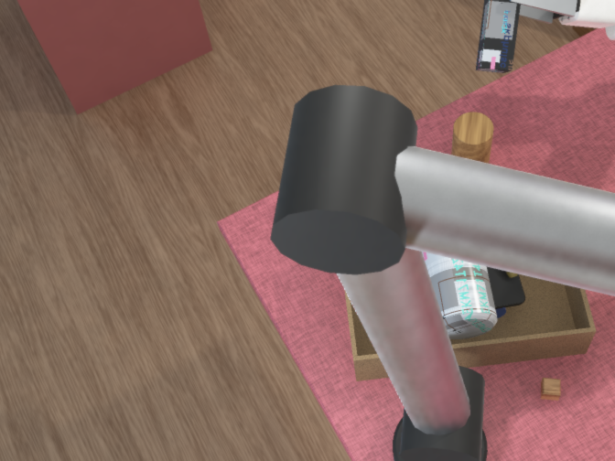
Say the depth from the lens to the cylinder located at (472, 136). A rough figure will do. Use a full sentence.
The z-distance from the camera to the cylinder located at (472, 136) is 1270 mm.
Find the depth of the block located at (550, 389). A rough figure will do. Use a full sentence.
The block located at (550, 389) appears at a camera distance of 1149 mm.
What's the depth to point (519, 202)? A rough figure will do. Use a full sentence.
From where the picture was taken, point (519, 202) is about 580 mm away.
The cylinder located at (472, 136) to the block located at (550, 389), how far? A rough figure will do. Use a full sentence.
The Euclidean distance from the cylinder located at (472, 136) to the block located at (550, 389) measures 359 mm.
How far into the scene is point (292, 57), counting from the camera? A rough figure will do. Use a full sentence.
Looking through the camera, point (292, 57) is about 2633 mm away.
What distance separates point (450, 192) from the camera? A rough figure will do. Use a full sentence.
Along the camera's viewing axis, point (450, 192) is 579 mm out.
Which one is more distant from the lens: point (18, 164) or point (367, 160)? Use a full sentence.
Comparing point (367, 160) and point (18, 164), the more distant object is point (18, 164).
